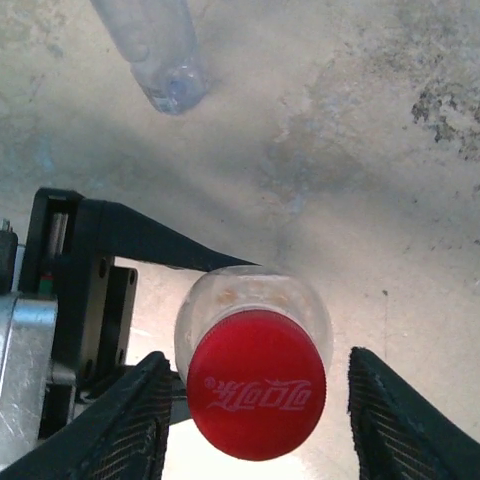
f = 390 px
Which is in closer range of the fingertips, the red cap or the bottle near (152, 34)?
(a) the red cap (b) the bottle
a
